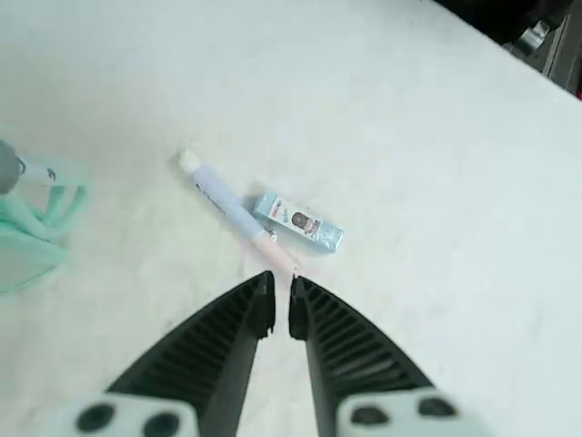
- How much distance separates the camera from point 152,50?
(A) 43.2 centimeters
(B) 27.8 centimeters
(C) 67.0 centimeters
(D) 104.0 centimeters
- B
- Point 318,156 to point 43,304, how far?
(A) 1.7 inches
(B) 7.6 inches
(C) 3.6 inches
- B
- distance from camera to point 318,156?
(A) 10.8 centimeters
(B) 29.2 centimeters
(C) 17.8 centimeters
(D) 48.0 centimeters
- B
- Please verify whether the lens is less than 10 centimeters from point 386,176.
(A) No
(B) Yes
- A
